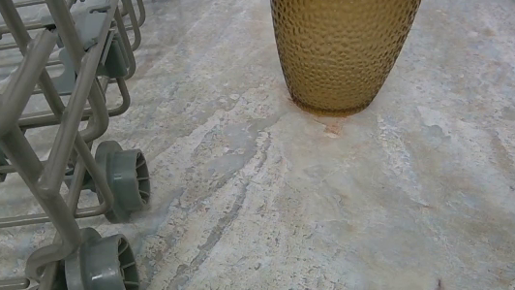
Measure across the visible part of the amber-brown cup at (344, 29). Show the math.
Real size ≈ 6.3 cm
Edge pixels: (274, 29), (409, 29)
Apparent size = 409 - 274 = 135 px
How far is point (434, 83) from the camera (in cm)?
22.3
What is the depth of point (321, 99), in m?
0.20
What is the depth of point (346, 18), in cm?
16.0
